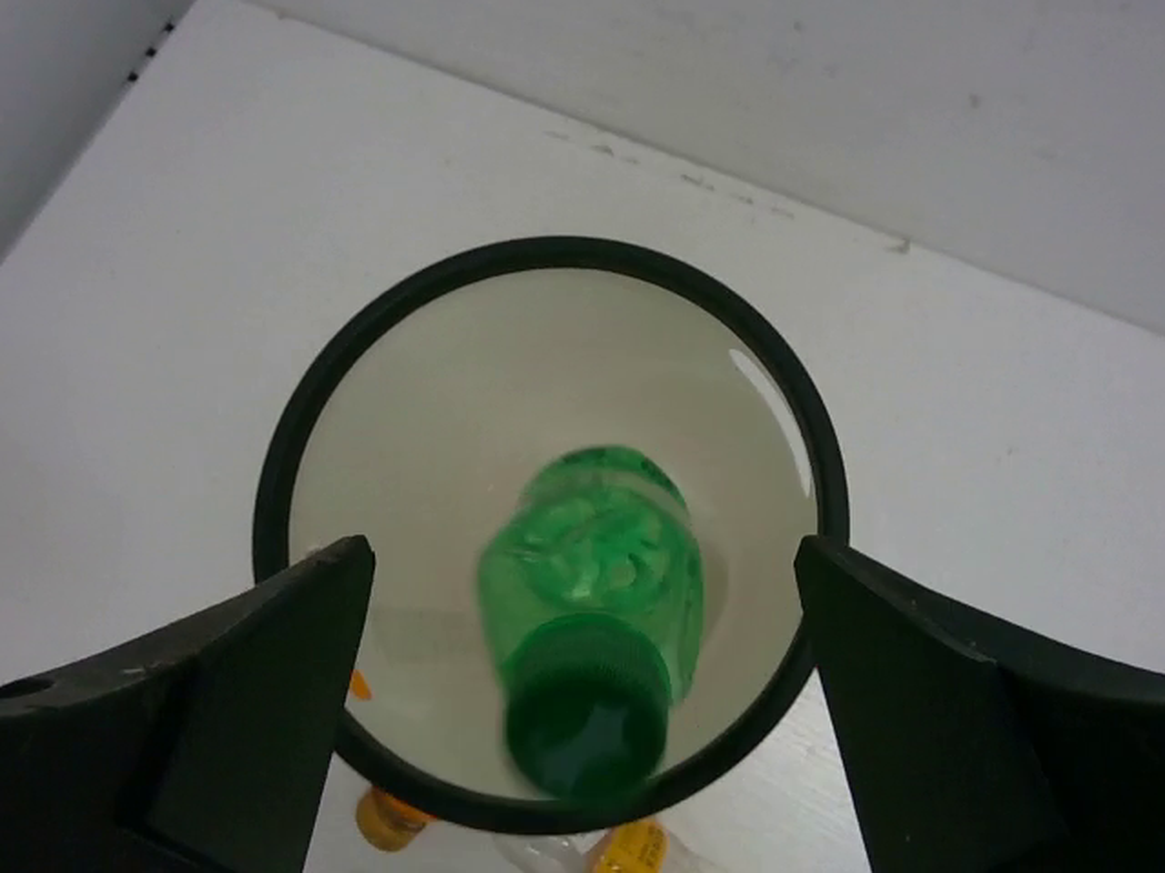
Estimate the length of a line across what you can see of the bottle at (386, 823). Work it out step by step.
Real span ≈ 3.7 cm
Endpoints: (357, 808), (414, 837)
Apparent span = √((414 - 357)² + (837 - 808)²) = 64 px
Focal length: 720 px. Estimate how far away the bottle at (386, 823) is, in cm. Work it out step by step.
Distance = focal length × real span / apparent span = 720 × 3.7 / 64 = 41.6 cm
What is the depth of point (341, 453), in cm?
26.7
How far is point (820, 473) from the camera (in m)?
0.224
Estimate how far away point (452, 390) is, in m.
0.285
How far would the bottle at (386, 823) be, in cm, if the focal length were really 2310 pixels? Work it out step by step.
Distance = focal length × real span / apparent span = 2310 × 3.7 / 64 = 133.5 cm
